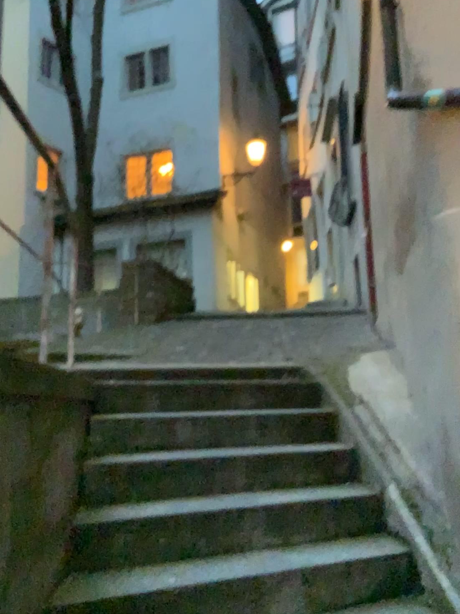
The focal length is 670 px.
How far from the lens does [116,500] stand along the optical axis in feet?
9.26

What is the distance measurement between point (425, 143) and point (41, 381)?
1.94m

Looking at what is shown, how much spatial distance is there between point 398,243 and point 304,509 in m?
1.71

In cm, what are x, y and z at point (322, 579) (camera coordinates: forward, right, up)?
(266, 36, -105)

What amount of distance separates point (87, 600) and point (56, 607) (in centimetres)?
10

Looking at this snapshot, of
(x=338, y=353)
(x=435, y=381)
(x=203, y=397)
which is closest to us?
(x=435, y=381)

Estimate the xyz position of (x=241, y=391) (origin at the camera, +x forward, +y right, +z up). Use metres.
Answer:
(4.08, 0.07, -0.50)

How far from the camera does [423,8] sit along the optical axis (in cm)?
284

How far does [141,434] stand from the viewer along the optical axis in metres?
3.33

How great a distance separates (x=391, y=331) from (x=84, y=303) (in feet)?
6.47

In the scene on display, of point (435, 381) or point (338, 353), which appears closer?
point (435, 381)

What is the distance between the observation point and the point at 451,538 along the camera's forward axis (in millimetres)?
2754

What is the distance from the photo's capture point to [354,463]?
3407mm

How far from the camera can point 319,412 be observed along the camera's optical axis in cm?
384

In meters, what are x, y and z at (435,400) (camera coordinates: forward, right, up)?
(2.85, 0.88, -0.40)

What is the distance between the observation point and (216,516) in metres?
2.86

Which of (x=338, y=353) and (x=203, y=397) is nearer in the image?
(x=203, y=397)

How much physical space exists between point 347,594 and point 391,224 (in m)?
2.14

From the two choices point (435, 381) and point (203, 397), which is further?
point (203, 397)

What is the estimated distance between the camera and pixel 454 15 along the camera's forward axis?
2.74 m

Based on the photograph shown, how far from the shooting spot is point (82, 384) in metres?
2.75

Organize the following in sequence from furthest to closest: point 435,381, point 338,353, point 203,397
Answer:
1. point 338,353
2. point 203,397
3. point 435,381

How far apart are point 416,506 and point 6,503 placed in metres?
1.95
